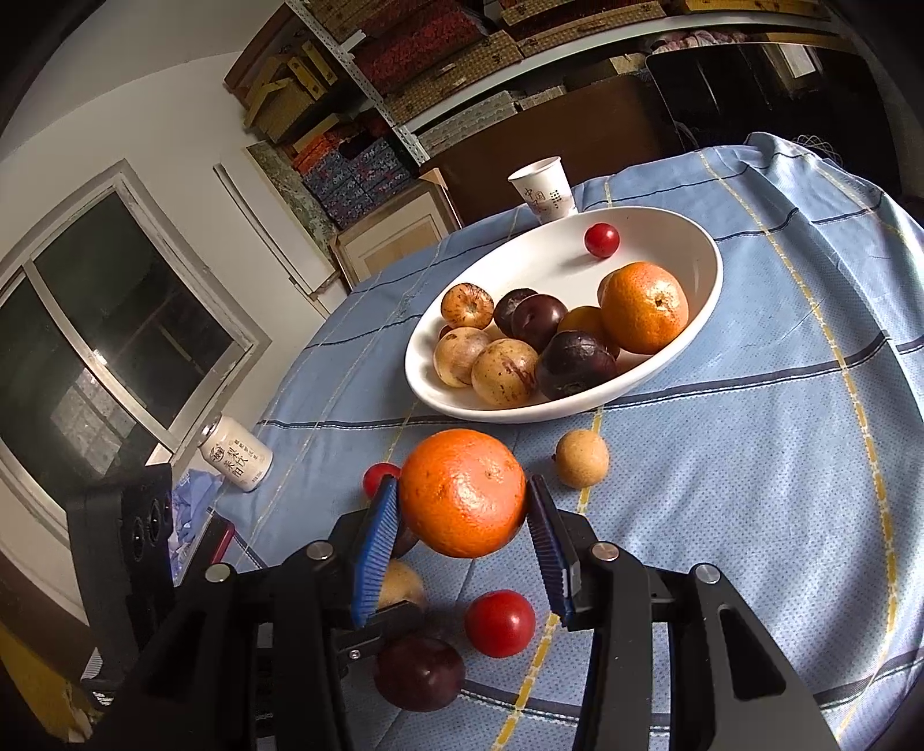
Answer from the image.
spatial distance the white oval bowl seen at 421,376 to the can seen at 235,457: 25.9 cm
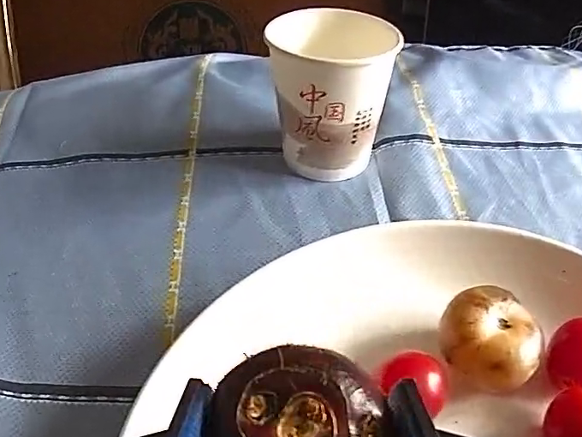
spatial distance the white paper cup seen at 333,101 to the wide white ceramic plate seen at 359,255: 8.8 cm
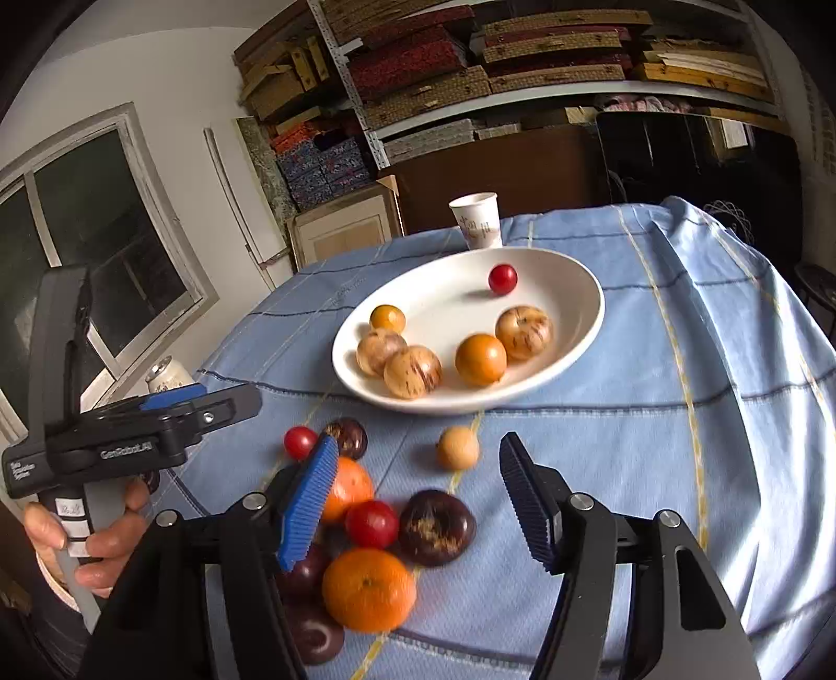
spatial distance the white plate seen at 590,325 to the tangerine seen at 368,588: 22.2 cm
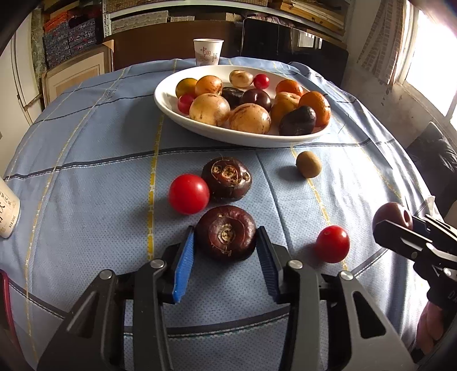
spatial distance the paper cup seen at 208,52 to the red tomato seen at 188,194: 37.3 cm
